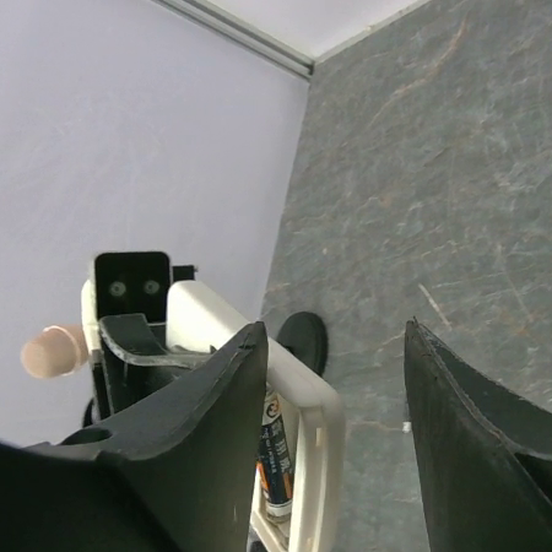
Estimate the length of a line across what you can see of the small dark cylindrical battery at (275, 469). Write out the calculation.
Physical size ≈ 3.6 cm
Endpoints: (275, 394), (275, 520)
Apparent size = 520 − 394 = 126 px
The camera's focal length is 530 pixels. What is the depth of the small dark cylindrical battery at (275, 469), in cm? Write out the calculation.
Depth = focal length × physical size ÷ apparent size = 530 × 3.6 ÷ 126 = 15.1 cm
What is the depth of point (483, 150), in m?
0.535
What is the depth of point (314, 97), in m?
0.863
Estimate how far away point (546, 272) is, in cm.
44.5
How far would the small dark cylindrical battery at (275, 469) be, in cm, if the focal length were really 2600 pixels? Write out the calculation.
Depth = focal length × physical size ÷ apparent size = 2600 × 3.6 ÷ 126 = 74.3 cm
